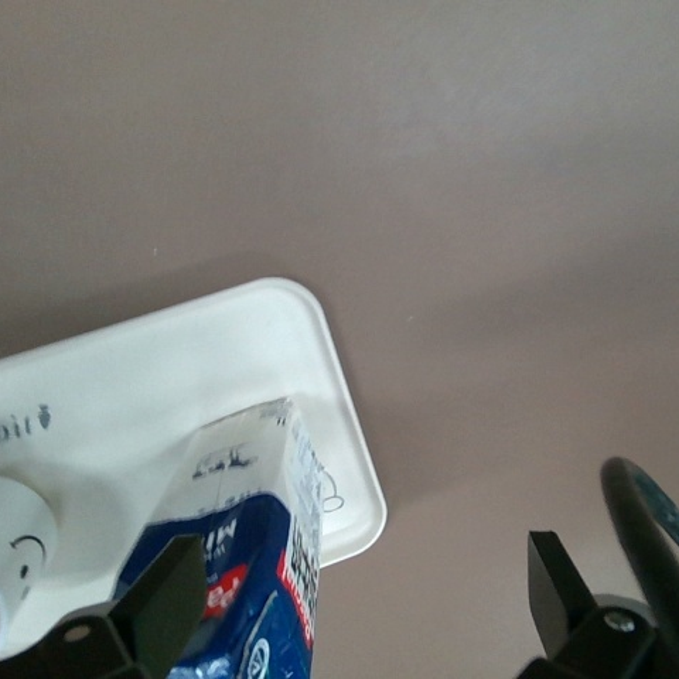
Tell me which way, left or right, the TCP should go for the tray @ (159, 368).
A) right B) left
B) left
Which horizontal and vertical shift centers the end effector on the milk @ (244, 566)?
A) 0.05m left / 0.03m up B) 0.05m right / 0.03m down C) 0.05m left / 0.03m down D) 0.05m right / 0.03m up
C) 0.05m left / 0.03m down
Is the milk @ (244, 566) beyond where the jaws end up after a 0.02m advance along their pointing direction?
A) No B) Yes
B) Yes
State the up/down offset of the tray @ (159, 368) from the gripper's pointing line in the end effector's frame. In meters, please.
0.02m up.
